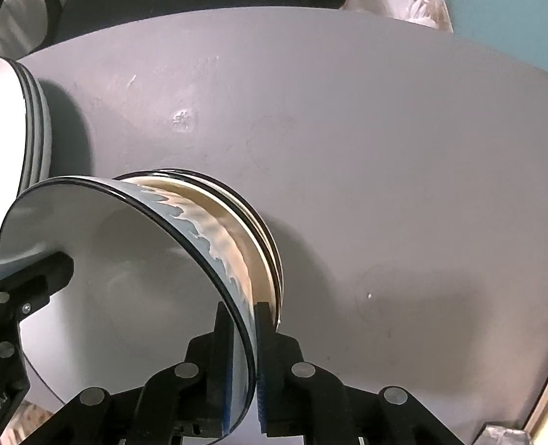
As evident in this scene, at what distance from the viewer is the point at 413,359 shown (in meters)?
0.19

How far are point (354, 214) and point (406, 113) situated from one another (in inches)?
3.09

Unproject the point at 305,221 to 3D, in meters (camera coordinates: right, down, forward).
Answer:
(0.019, -0.001, 0.187)

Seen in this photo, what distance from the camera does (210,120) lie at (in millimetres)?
183

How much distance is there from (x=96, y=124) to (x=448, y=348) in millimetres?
314

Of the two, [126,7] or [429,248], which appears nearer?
[429,248]

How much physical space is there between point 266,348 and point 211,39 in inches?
7.67

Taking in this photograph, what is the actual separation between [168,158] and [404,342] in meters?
0.21

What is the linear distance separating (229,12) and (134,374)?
0.24 metres

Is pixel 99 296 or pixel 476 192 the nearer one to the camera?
pixel 99 296

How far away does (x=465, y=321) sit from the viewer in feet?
0.62

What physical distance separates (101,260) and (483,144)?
25.3 cm

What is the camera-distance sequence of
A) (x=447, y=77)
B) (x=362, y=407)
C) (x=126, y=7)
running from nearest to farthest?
(x=362, y=407), (x=447, y=77), (x=126, y=7)

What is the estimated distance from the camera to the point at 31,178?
15.0 centimetres

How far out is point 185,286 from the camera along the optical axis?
12.8cm

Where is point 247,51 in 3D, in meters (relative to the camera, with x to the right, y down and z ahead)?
(-0.015, -0.116, 0.179)

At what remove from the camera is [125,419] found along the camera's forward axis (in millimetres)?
57

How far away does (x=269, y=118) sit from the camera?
0.18m

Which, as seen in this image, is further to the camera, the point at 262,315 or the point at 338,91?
the point at 338,91

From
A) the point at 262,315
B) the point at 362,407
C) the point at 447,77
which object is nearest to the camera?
the point at 362,407

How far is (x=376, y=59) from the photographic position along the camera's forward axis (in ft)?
0.58

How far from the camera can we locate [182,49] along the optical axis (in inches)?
7.07

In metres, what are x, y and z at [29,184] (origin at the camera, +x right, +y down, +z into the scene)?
(-0.160, -0.028, 0.150)
